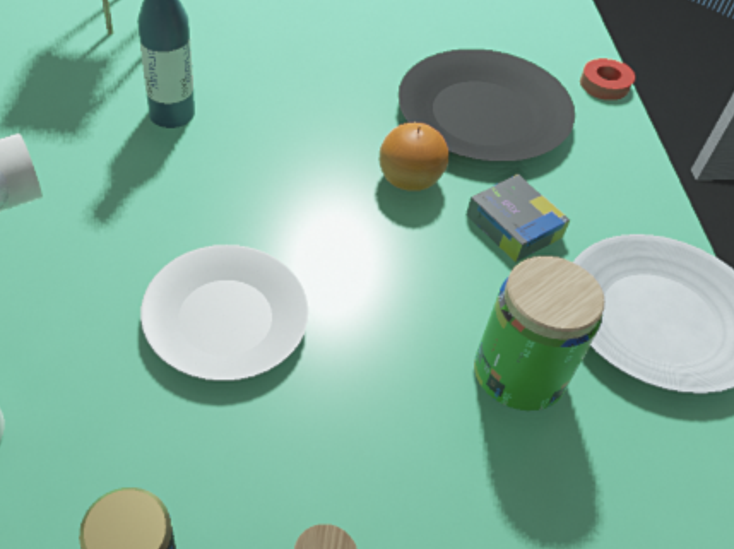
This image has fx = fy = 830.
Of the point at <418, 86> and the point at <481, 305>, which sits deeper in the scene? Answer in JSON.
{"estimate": "point at <418, 86>"}
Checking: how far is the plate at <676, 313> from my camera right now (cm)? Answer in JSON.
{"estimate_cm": 91}
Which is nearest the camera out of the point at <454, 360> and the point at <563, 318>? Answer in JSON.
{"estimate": "point at <563, 318>"}
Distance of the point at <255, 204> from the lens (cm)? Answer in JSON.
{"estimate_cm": 95}
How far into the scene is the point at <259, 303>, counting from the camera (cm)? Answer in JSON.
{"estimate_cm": 86}
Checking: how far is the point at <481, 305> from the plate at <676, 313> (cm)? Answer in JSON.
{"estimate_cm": 20}
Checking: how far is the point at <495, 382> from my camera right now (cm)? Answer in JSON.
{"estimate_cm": 80}
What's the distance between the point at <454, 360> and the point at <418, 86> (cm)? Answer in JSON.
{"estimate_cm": 41}
